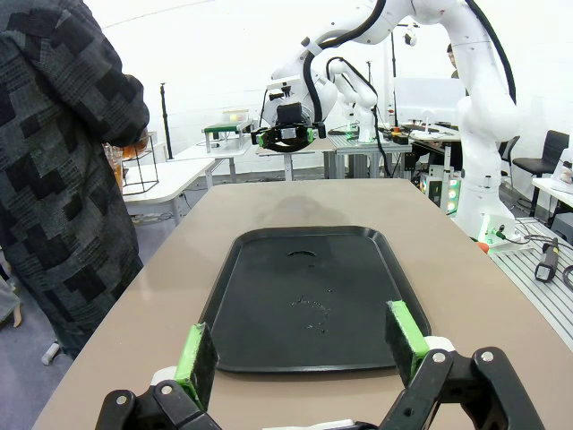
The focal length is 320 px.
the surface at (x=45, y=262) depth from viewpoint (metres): 0.4
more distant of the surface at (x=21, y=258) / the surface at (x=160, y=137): surface at (x=160, y=137)
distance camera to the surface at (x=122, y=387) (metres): 0.3
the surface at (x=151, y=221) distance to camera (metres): 3.0
